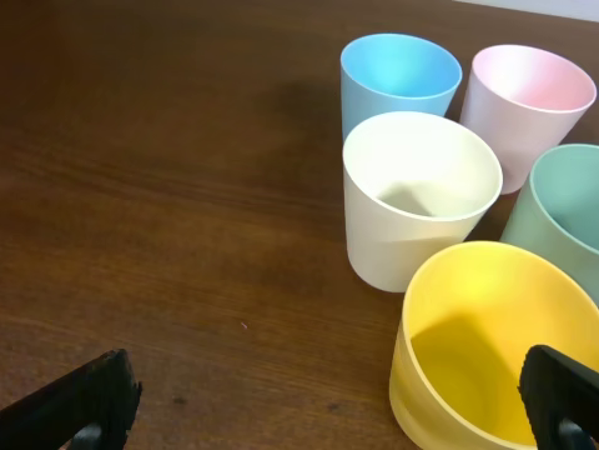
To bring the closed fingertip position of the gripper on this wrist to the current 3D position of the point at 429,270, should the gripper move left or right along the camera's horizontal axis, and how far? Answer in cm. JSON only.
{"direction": "right", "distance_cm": 4.4}

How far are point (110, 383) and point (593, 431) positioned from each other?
0.095 metres

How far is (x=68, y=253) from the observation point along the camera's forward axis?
26.4 centimetres

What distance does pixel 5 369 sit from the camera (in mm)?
217

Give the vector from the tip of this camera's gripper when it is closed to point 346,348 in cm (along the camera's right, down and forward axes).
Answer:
(1.9, 3.4, 12.6)

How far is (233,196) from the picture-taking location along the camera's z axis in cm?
29.4

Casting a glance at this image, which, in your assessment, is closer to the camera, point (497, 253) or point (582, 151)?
point (497, 253)

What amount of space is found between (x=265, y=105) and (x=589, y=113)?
1.006 feet

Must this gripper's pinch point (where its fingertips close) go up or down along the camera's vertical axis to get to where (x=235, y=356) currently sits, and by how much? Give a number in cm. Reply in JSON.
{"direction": "down", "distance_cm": 3.6}

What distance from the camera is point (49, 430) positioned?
0.071m

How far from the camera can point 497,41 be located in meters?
0.448

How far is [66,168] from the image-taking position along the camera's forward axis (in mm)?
313

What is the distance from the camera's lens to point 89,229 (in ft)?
0.903

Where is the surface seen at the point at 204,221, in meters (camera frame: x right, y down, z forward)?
(-0.063, -0.002, 0.279)

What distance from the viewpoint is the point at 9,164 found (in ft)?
1.034

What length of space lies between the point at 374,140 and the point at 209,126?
0.577ft

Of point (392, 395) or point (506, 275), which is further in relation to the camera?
point (392, 395)

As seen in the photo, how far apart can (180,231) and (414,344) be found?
0.164 metres

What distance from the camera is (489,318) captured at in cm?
18.4

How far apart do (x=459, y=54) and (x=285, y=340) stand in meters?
0.370

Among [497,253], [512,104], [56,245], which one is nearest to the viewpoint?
[497,253]

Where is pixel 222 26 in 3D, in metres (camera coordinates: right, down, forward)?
(-0.084, -0.220, 0.458)

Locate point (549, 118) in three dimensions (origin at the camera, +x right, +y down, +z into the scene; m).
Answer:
(0.144, -0.062, 0.221)

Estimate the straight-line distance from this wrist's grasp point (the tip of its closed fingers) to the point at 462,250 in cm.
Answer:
8.8

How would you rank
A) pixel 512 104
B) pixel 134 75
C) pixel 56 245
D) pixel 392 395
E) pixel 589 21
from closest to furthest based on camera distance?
pixel 392 395, pixel 512 104, pixel 56 245, pixel 134 75, pixel 589 21

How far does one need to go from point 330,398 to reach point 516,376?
0.298 feet

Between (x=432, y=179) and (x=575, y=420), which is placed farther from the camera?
(x=432, y=179)
